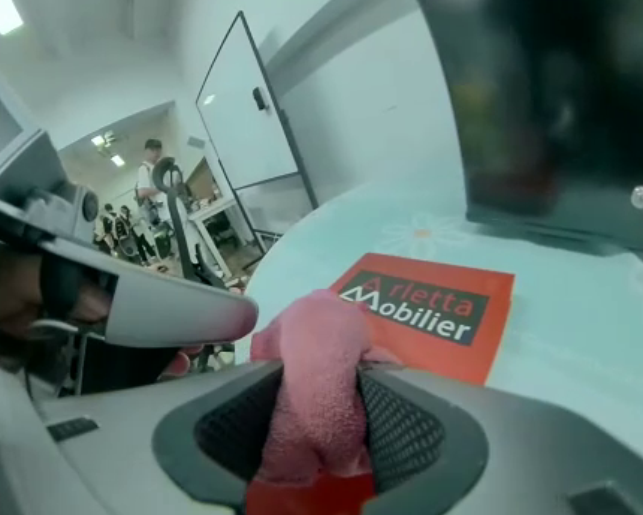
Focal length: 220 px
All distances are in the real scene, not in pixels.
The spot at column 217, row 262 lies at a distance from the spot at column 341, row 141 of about one hundred seventy-three centimetres.
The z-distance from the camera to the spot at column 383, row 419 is eight centimetres.
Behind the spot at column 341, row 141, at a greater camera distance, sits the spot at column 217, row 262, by one hundred eight centimetres.
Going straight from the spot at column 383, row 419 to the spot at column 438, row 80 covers ninety-seven centimetres.
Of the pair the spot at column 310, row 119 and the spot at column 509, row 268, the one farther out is the spot at column 310, row 119.
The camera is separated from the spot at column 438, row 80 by sixty-two centimetres.
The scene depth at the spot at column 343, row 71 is eighty-six centimetres.
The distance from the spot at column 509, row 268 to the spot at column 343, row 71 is one hundred ten centimetres.
